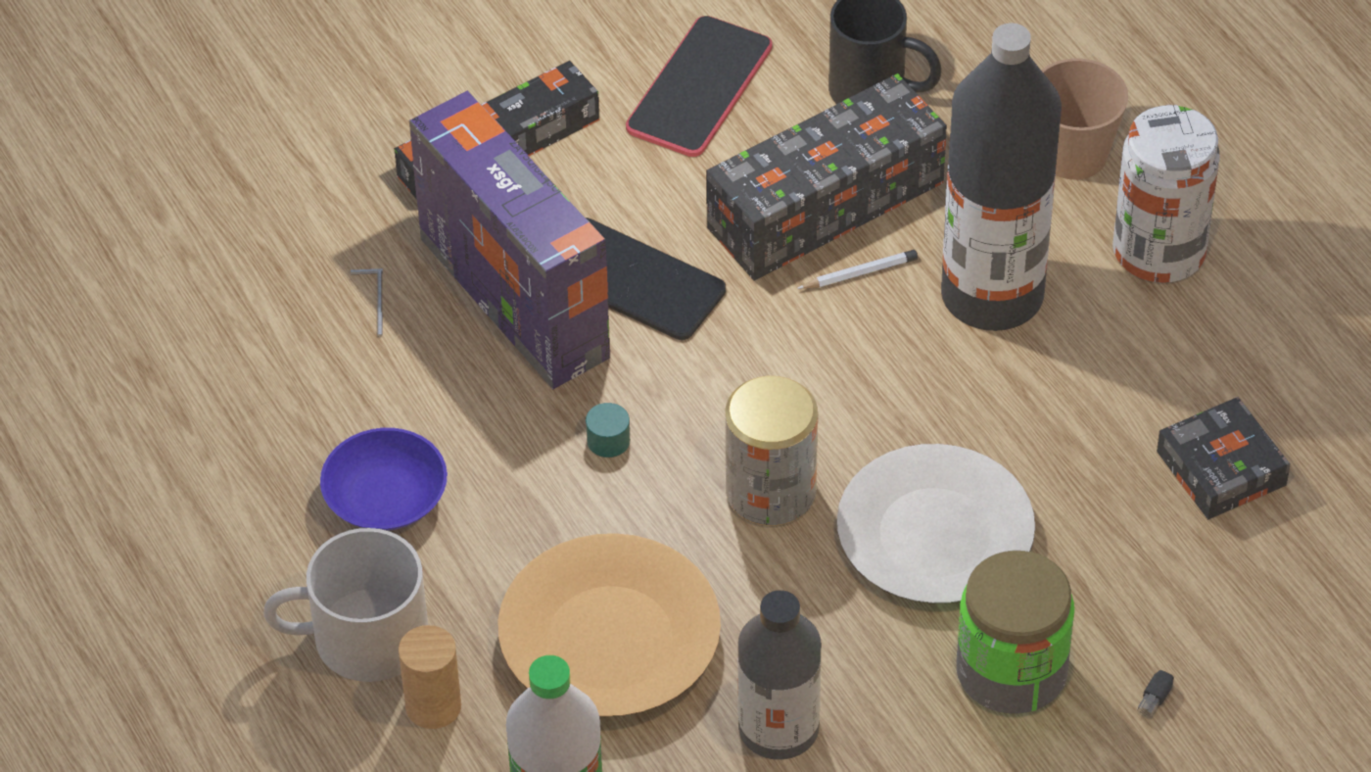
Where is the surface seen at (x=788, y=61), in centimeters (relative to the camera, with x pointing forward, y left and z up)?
(349.5, -9.2, 29.0)

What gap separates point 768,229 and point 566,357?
0.21 m

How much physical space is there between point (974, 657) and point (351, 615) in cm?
50.1

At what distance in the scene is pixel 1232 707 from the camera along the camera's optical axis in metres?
3.06

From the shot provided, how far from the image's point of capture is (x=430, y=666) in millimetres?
2995

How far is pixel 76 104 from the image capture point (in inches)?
136.75

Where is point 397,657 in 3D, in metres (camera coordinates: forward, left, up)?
(3.068, 0.226, -0.213)

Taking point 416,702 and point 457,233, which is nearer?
point 416,702

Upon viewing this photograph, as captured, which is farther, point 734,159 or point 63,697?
point 734,159

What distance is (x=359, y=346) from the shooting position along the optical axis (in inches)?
129.76

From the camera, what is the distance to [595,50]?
3.51 m

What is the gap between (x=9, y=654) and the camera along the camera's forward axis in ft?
10.18

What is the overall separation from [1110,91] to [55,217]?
0.92 meters

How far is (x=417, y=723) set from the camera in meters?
3.05

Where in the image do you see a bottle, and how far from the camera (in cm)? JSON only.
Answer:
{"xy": [1000, 187], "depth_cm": 315.6}

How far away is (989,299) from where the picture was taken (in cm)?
326.5

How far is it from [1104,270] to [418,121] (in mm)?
598
